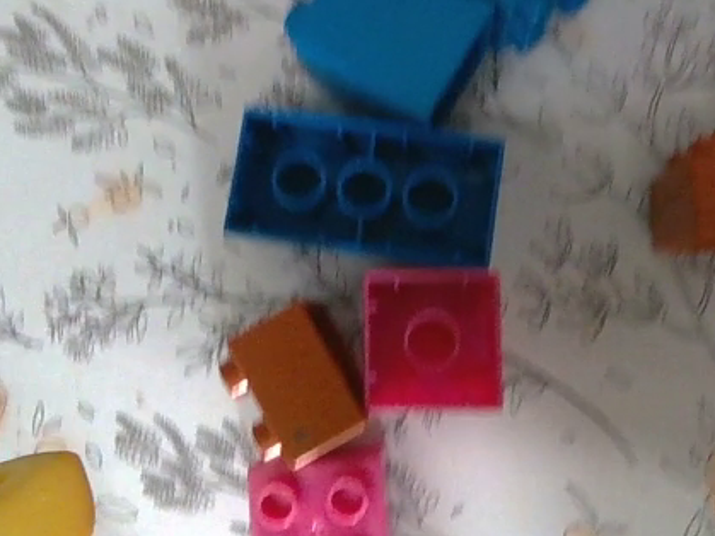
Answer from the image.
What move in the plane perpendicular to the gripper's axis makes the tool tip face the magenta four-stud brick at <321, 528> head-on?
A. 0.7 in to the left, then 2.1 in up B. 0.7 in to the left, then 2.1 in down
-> B
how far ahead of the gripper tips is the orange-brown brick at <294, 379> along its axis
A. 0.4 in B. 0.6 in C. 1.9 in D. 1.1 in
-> C
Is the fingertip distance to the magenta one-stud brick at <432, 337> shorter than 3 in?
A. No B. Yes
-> B
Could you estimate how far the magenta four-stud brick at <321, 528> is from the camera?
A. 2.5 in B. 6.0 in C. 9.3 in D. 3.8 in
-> B
